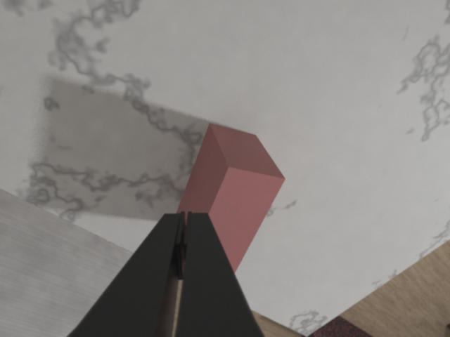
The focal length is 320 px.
**Question:** Quick sanity check: is the spot at 376,168 closer than 40 cm to the end effector tips? True or false?
**Answer:** true

**Question:** How much does the wrist need to advance for the fingertips to be even with the block? Tell me briefly.
**Answer:** Approx. 3.4 cm.

**Question:** How far laterally do the gripper fingers have to travel to be aligned with the block? Tell me briefly.
**Answer:** From here, 1.8 cm right.

**Question:** TCP to the spot at 291,16, side/vertical/depth components? Tell me briefly.
**Answer:** 4.9 cm right, 7.2 cm up and 7.6 cm forward.

**Question:** Depth reading at the spot at 176,208? Answer in a sentence.
**Answer:** Its depth is about 20.6 cm.

